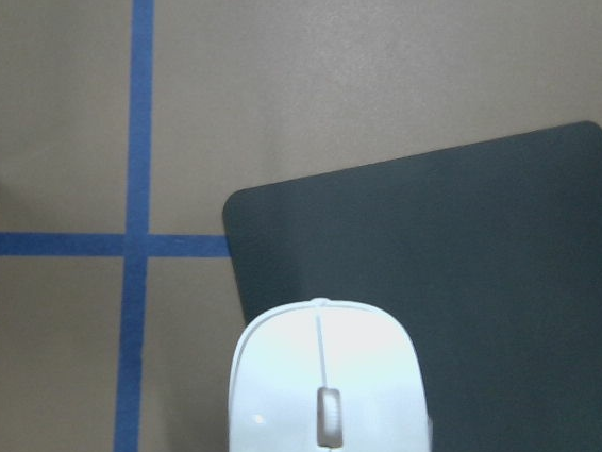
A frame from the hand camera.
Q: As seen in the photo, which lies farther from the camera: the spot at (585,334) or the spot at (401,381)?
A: The spot at (585,334)
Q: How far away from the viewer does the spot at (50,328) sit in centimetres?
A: About 20.6 cm
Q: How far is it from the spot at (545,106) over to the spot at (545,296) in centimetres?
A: About 10.0 cm
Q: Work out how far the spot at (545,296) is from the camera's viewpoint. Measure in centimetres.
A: About 24.8 cm
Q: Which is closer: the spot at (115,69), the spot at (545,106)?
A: The spot at (115,69)
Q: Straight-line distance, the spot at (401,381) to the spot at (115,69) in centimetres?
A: About 18.4 cm
